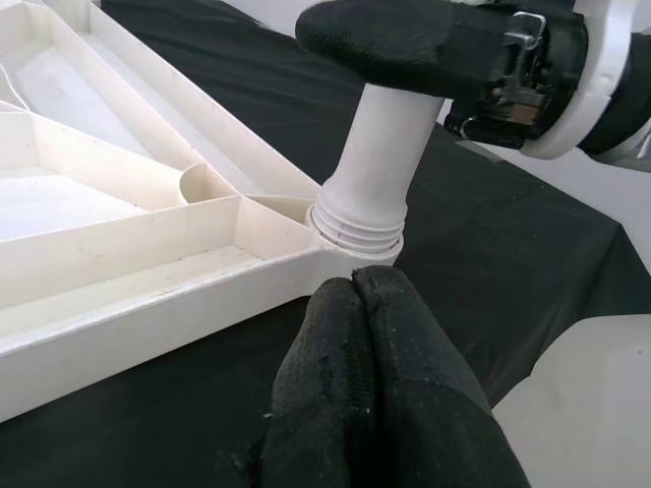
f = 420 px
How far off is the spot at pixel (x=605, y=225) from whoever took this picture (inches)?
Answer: Depth: 17.5 inches.
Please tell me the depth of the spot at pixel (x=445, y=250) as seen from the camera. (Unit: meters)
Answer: 0.306 meters.
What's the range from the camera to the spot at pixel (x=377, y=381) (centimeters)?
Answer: It's about 6.6 centimeters away.
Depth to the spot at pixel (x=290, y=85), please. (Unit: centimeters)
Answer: Its depth is about 52.3 centimeters.
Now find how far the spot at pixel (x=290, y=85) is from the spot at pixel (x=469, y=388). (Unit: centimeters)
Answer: 51.8 centimeters or so.
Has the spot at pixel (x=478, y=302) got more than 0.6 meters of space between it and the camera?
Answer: no
